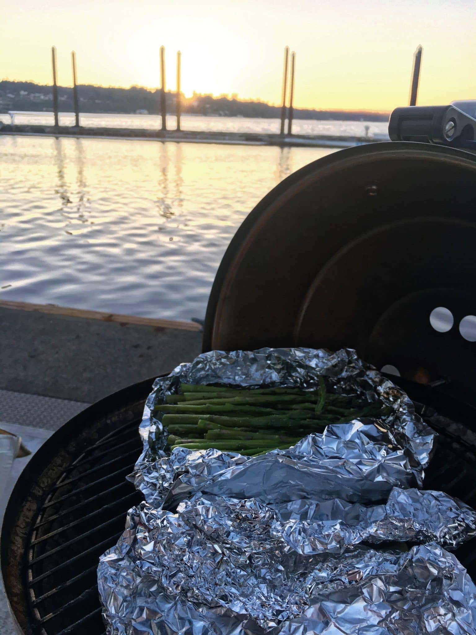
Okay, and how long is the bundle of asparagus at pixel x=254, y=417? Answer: ~8.3 inches
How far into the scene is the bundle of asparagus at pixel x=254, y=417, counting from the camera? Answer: ~26.4 inches
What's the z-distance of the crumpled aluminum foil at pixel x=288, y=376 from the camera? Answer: ~28.9 inches
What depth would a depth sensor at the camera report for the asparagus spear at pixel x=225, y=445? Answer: ~24.6 inches
